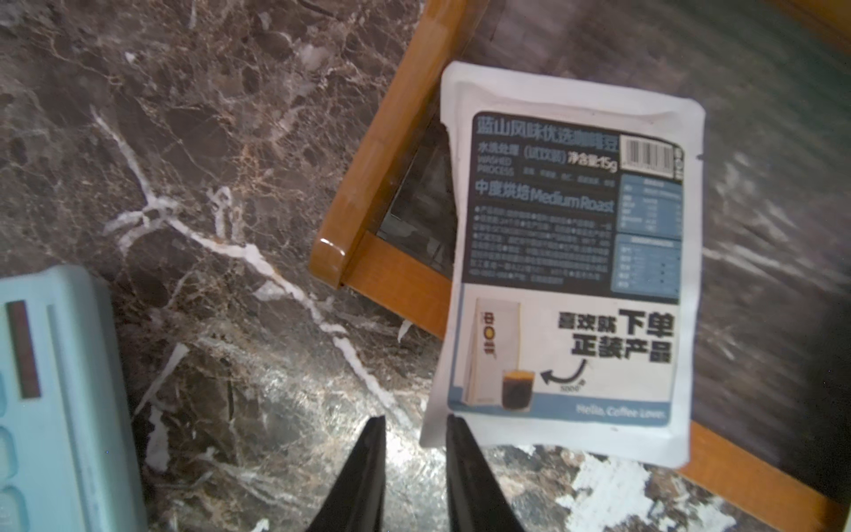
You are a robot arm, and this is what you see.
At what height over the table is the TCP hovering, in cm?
3.9
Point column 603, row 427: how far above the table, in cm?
3.3
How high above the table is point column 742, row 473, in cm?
2.1
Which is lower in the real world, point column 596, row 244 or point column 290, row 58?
point column 290, row 58
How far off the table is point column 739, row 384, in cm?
0.0
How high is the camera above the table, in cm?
13.2
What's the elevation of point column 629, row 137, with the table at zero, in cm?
3.0
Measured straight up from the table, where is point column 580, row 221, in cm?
3.5
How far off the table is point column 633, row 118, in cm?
2.8
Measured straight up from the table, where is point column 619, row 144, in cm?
3.1
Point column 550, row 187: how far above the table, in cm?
3.7
